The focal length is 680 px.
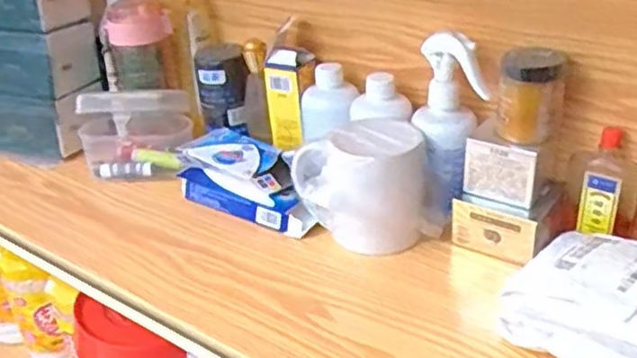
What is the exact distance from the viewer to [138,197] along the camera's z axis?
0.719 meters

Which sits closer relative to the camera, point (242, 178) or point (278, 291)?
point (278, 291)

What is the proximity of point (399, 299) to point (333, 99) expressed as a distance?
0.730ft

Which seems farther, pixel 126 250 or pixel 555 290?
pixel 126 250

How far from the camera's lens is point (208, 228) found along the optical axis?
652 millimetres

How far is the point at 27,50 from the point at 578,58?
0.575 m

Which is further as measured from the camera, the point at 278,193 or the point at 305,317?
the point at 278,193

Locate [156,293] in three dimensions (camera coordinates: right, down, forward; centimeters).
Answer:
(-13.5, 9.6, 56.5)

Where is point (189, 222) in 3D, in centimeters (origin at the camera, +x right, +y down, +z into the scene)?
(-12.6, 4.3, 66.4)

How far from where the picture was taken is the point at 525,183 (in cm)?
54.9

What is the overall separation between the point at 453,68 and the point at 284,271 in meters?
0.224

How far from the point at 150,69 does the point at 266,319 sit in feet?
1.292

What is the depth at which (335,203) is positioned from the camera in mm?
562

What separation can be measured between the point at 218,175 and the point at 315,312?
0.202 meters

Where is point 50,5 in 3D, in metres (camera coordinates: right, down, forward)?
(-0.295, -0.191, 0.748)

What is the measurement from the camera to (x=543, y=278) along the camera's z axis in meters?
0.482

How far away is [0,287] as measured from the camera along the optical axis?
3.803 feet

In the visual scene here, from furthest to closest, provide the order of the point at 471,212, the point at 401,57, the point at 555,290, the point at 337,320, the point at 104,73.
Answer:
1. the point at 104,73
2. the point at 401,57
3. the point at 471,212
4. the point at 337,320
5. the point at 555,290

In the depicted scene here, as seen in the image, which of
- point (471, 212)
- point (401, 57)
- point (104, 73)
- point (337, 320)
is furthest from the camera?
point (104, 73)

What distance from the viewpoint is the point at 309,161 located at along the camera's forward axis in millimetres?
602

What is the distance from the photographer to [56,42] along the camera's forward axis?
760 mm

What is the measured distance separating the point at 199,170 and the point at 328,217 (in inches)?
7.43

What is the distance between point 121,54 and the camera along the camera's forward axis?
0.766 meters
